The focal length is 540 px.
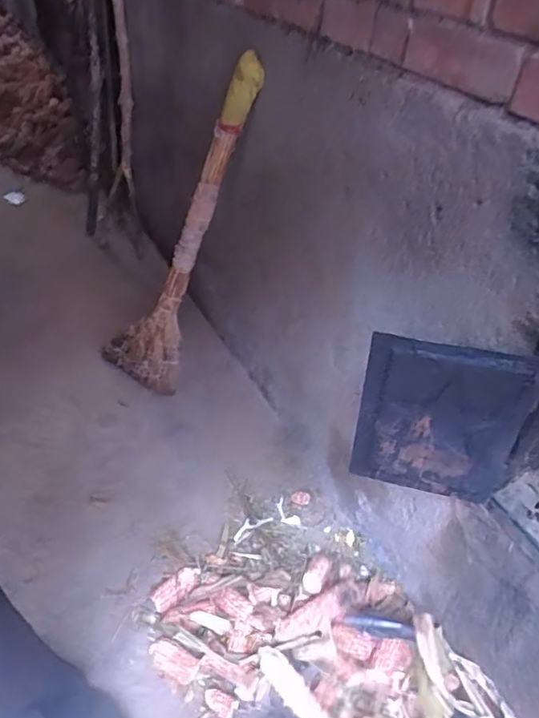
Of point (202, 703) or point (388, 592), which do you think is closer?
point (202, 703)

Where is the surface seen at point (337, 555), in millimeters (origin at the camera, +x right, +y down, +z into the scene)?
(130, 377, 1031)

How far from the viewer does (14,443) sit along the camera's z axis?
1.151 metres

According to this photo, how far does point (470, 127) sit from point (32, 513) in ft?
3.222

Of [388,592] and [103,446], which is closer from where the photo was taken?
[388,592]

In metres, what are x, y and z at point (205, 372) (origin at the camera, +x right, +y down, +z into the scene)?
(-0.160, 0.033, 1.346)

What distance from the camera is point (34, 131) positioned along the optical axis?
2.301m

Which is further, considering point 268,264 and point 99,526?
point 268,264

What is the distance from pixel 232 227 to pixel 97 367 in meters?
0.487

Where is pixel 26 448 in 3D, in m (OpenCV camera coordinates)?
(-0.519, 0.191, 1.151)

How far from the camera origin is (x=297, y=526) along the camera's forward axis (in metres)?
1.060

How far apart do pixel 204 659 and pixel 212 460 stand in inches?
16.90

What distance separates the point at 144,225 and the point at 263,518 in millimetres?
1031

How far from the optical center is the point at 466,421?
636 mm

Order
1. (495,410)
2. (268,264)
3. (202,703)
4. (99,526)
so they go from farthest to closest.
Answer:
(268,264) → (99,526) → (202,703) → (495,410)

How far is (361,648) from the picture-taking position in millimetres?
860

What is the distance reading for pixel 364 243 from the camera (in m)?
0.825

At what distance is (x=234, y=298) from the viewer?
4.346 feet

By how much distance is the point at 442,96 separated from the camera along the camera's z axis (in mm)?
647

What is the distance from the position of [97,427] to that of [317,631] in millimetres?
646

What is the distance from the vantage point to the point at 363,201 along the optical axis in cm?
80.7

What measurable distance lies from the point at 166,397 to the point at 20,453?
34.0 cm

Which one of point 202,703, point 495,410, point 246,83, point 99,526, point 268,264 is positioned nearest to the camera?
point 495,410
